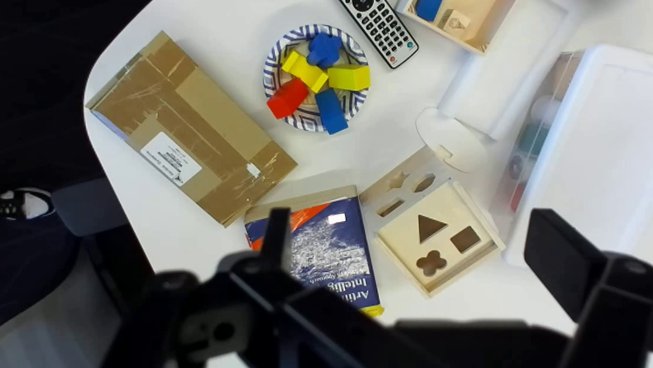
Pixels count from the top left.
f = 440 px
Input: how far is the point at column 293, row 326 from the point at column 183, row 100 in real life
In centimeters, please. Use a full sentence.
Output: distance from the point at column 183, row 100 to the point at column 293, row 326 is roughly 54.8 centimetres
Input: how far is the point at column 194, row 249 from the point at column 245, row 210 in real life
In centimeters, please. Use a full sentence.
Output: distance from the point at column 245, row 210 to the point at column 194, row 249 is roughly 14.8 centimetres
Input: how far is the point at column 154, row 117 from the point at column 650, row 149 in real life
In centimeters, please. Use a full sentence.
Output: distance from the point at column 650, row 149 to the point at column 154, row 117 is roughly 69.7 centimetres
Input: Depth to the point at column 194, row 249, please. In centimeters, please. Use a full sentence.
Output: The range from the camera to the point at column 194, row 249 is 75.9 centimetres.
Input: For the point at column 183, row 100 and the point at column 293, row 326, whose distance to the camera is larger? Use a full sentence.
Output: Checking the point at column 183, row 100 against the point at column 293, row 326, the farther from the camera turns out to be the point at column 183, row 100.
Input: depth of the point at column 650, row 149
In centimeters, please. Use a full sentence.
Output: The depth of the point at column 650, row 149 is 61.7 centimetres.
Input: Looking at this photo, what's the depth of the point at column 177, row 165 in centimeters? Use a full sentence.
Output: The point at column 177, row 165 sits 63.8 centimetres from the camera.
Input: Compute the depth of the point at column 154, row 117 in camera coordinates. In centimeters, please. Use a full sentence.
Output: The distance from the camera to the point at column 154, row 117 comes out to 60.0 centimetres.
